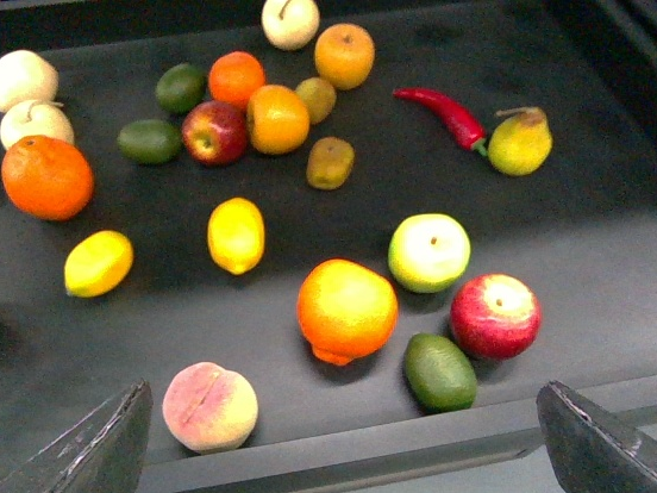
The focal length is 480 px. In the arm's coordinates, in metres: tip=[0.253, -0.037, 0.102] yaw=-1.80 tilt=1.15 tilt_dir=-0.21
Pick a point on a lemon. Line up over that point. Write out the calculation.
Lemon: pixel (235, 233)
Going straight down, the gripper lands: below the picture
Error right in the picture ≈ -0.091 m
Error up in the picture ≈ 0.306 m
Picture right, in the arm's axes = (cos(yaw), sin(yaw)) = (cos(-1.80), sin(-1.80)) = (-0.227, -0.974)
Picture up, in the arm's axes = (-sin(yaw), cos(yaw)) = (0.974, -0.227)
Move = error right × picture right + error up × picture up = -0.091 × (-0.227, -0.974) + 0.306 × (0.974, -0.227) = (0.319, 0.019) m
Goal = tip + move = (0.253, -0.037) + (0.319, 0.019) = (0.572, -0.018) m
Distance to move = √(0.319² + 0.019²) = 0.320 m
Lined up before moving (within 0.02 m)? 0.320 ≥ 0.02, so no
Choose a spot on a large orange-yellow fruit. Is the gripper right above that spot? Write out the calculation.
Large orange-yellow fruit: pixel (345, 309)
Going straight down, the gripper lands: below the picture
Error right in the picture ≈ 0.021 m
Error up in the picture ≈ 0.196 m
Picture right, in the arm's axes = (cos(yaw), sin(yaw)) = (cos(-1.80), sin(-1.80)) = (-0.227, -0.974)
Picture up, in the arm's axes = (-sin(yaw), cos(yaw)) = (0.974, -0.227)
Move = error right × picture right + error up × picture up = 0.021 × (-0.227, -0.974) + 0.196 × (0.974, -0.227) = (0.186, -0.065) m
Goal = tip + move = (0.253, -0.037) + (0.186, -0.065) = (0.439, -0.102) m
Distance to move = √(0.186² + (-0.065)²) = 0.197 m
Lined up (within 0.02 m)? 0.197 ≥ 0.02, so no
